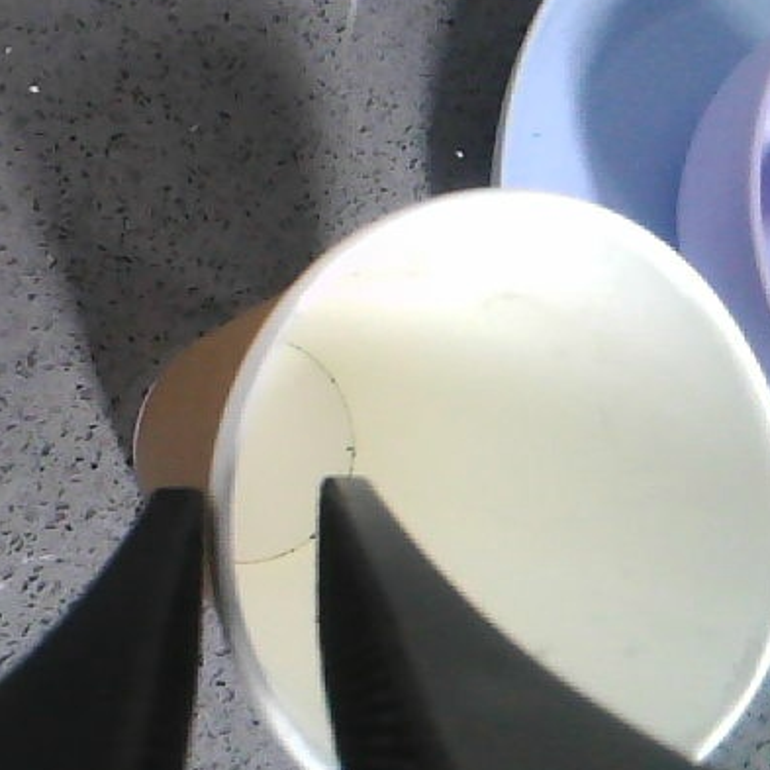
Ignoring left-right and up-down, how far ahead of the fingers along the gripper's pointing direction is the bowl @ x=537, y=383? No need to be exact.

6 cm

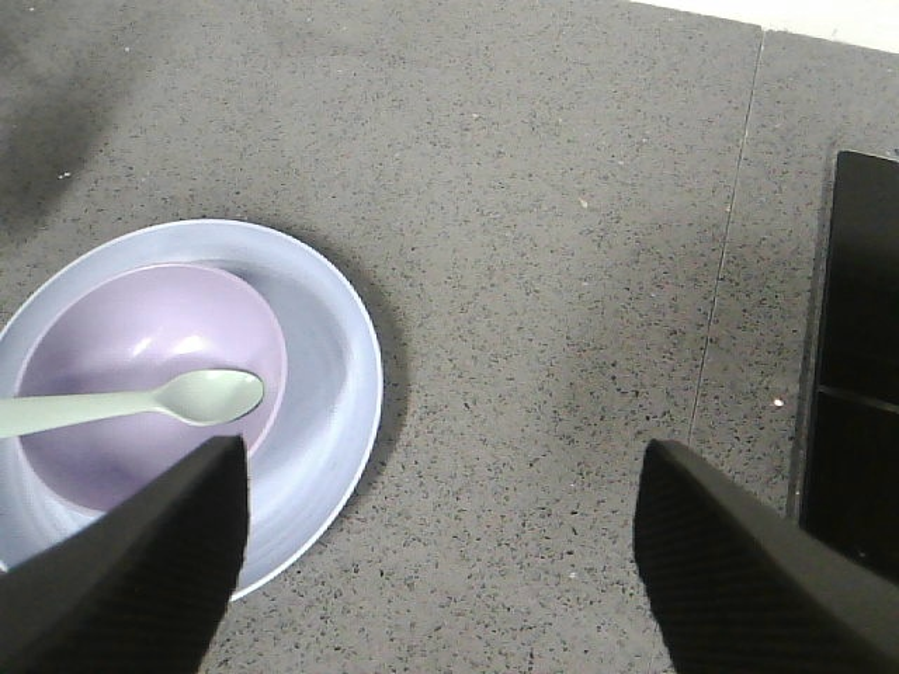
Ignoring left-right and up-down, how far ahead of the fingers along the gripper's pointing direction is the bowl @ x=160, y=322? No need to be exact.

29 cm

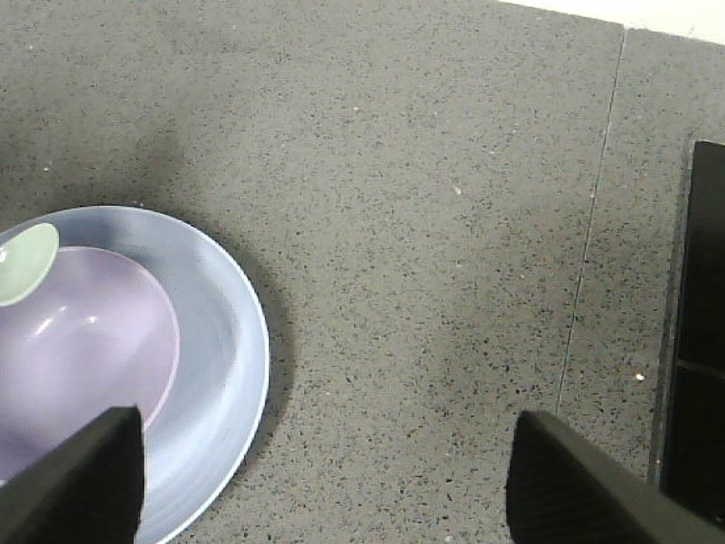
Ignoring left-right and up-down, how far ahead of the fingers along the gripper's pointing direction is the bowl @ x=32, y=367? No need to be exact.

26 cm

